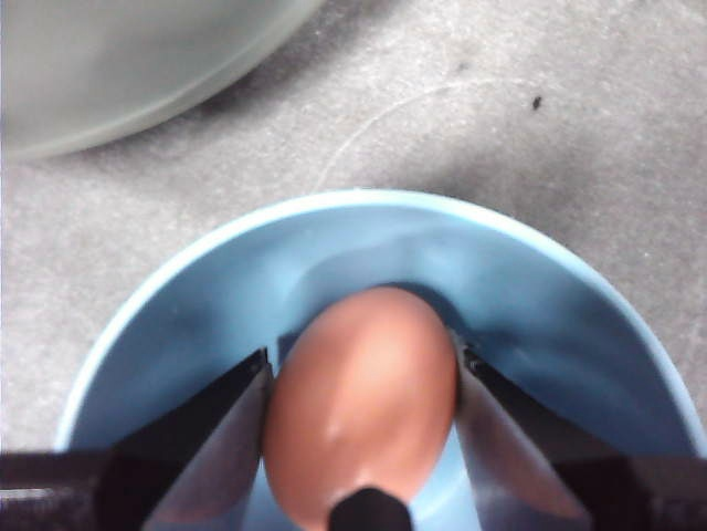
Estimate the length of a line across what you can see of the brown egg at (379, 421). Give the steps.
Physical size ≈ 3.9 cm
Endpoints: (281, 372), (440, 452)
Apparent size = √((440 - 281)² + (452 - 372)²) = 178 px
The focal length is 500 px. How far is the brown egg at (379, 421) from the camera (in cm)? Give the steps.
Distance from the camera = focal length × physical size / apparent size = 500 × 3.9 / 178 = 11.0 cm
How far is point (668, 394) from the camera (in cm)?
8.7
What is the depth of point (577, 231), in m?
0.14
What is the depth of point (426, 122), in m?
0.15
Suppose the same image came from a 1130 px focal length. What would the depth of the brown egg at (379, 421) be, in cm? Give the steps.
Distance from the camera = focal length × physical size / apparent size = 1130 × 3.9 / 178 = 24.8 cm
